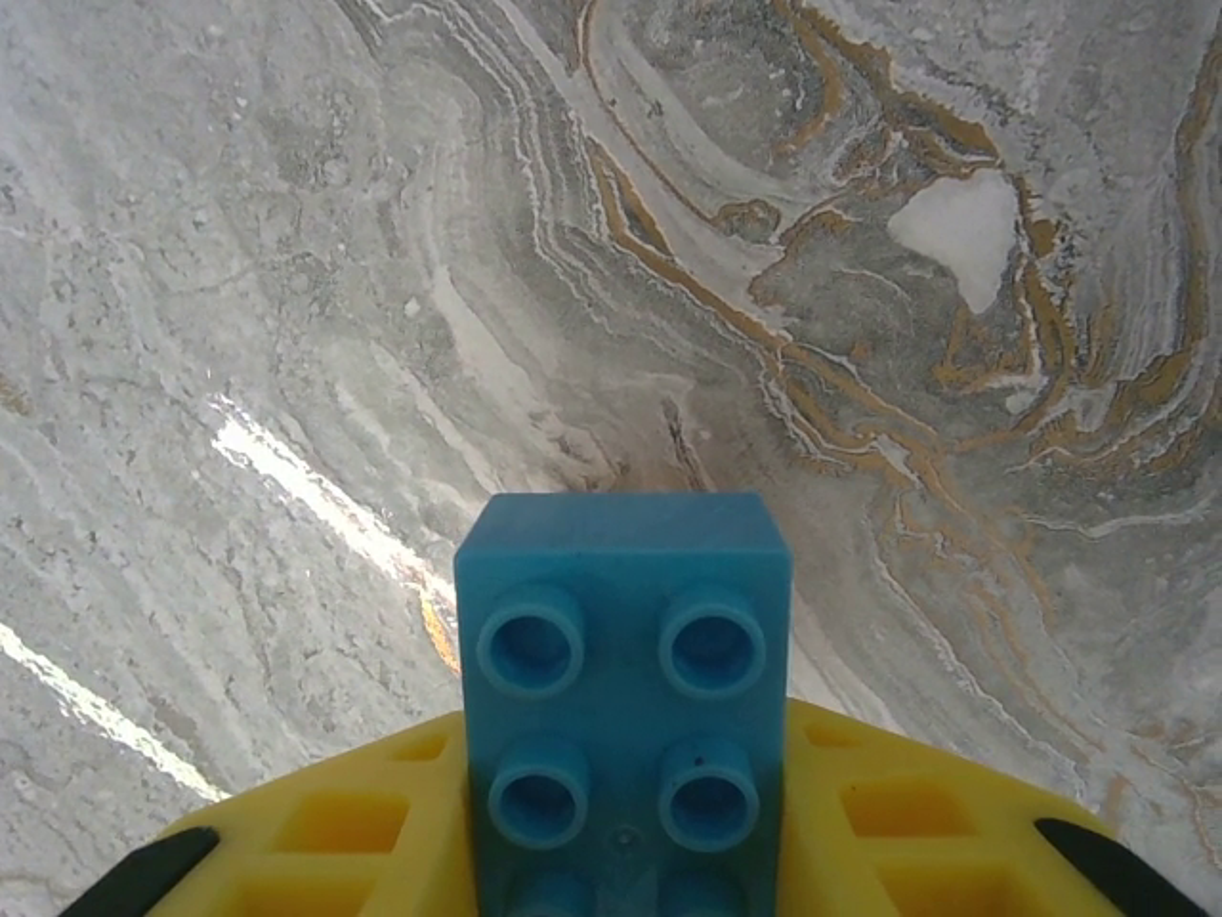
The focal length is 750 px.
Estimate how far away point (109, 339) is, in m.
0.127
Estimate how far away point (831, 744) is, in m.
0.079
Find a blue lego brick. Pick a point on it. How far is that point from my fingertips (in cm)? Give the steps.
Where the fingertips would meet: at (621, 741), depth ~ 9.3 cm
Blue lego brick: at (625, 616), depth ~ 7.2 cm
Ahead = object depth - fingertip depth = 7.2 - 9.3 = -2.1 cm
Right of the fingertips ~ 0.0 cm
Down from the fingertips ~ -2.0 cm
Total distance = sqrt(ahead**2 + right**2 + down**2) = sqrt((-2.1)**2 + 0.0**2 + (-2.0)**2) = 2.9 cm
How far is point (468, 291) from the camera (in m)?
0.123
